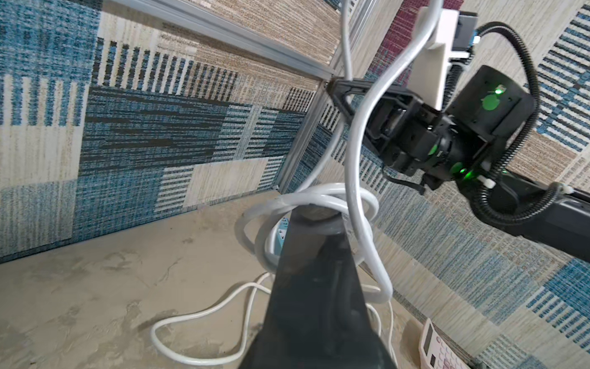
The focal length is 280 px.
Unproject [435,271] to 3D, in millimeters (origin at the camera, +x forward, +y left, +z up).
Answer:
(717, -374, -215)

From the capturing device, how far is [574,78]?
0.507 meters

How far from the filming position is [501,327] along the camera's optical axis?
0.652m

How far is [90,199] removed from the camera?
1.563 ft

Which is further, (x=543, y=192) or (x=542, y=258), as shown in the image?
(x=542, y=258)

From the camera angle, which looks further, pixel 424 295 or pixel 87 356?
pixel 424 295

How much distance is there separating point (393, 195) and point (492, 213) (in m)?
0.439

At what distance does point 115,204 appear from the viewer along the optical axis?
520 mm

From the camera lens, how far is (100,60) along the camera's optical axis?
0.375 meters

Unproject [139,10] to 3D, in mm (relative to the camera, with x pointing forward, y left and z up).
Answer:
(353, 183, 195)

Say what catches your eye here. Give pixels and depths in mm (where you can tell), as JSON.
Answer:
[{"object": "pink calculator", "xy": [445, 367], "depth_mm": 587}, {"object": "strip", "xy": [281, 234]}]

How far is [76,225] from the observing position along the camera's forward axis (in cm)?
48.2

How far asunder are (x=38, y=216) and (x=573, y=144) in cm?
93.9

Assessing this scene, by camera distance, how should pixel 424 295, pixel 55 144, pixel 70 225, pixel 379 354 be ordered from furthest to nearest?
pixel 424 295 > pixel 70 225 > pixel 55 144 > pixel 379 354

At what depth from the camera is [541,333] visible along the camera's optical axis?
609 millimetres

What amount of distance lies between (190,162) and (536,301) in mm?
825

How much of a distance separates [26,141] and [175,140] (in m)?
0.201

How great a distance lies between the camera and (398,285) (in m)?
0.780
